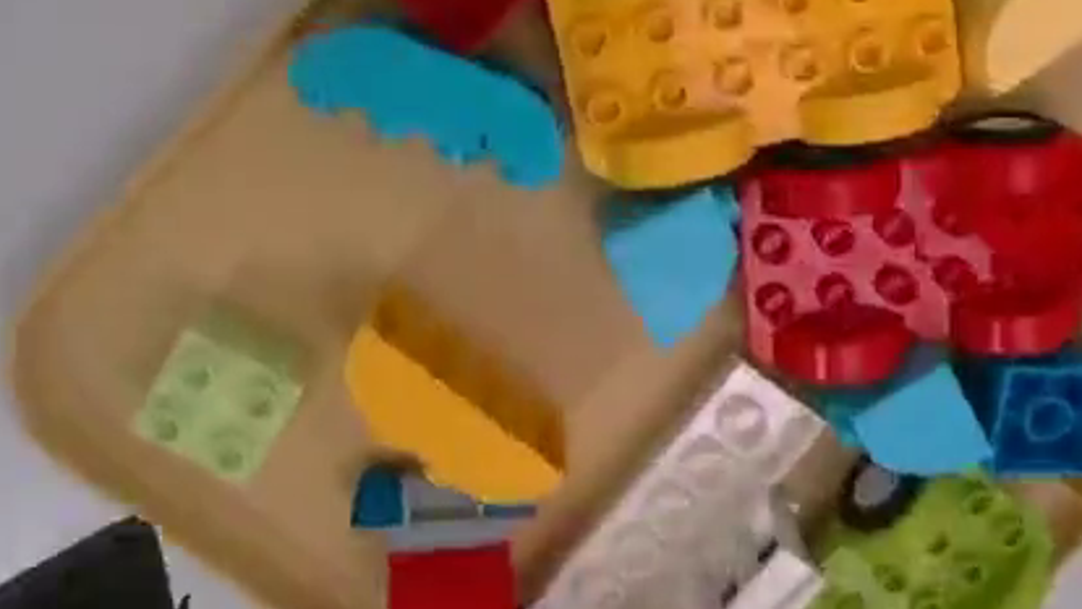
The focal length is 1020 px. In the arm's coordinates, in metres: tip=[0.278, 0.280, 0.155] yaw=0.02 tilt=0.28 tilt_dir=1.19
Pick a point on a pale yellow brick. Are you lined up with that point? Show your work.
Pale yellow brick: at (1062, 3)
Going straight down, the gripper lands at: (590, 197)
Offset right in the image ≈ 0.111 m
Offset up in the image ≈ 0.050 m
Image right, in the arm's axes = (cos(yaw), sin(yaw)) = (cos(0.02), sin(0.02)) = (1.000, 0.020)
Image up, in the arm's axes = (-sin(yaw), cos(yaw)) = (-0.020, 1.000)
Move = offset right × image right + offset up × image up = 0.111 × (1.000, 0.020) + 0.050 × (-0.020, 1.000) = (0.110, 0.052) m
Target = tip + move = (0.278, 0.280) + (0.110, 0.052) = (0.388, 0.332) m
Distance to move = √(0.110² + 0.052²) = 0.122 m
Lined up (within 0.02 m)? 0.122 ≥ 0.02, so no
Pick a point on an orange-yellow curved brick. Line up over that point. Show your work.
Orange-yellow curved brick: at (448, 406)
Going straight down, the gripper lands at: (590, 197)
Offset right in the image ≈ -0.037 m
Offset up in the image ≈ -0.045 m
Image right, in the arm's axes = (cos(yaw), sin(yaw)) = (cos(0.02), sin(0.02)) = (1.000, 0.020)
Image up, in the arm's axes = (-sin(yaw), cos(yaw)) = (-0.020, 1.000)
Move = offset right × image right + offset up × image up = -0.037 × (1.000, 0.020) + (-0.045) × (-0.020, 1.000) = (-0.036, -0.046) m
Target = tip + move = (0.278, 0.280) + (-0.036, -0.046) = (0.242, 0.234) m
Distance to move = √((-0.036)² + (-0.046)²) = 0.058 m
Lined up already (within 0.02 m)? 0.058 ≥ 0.02, so no
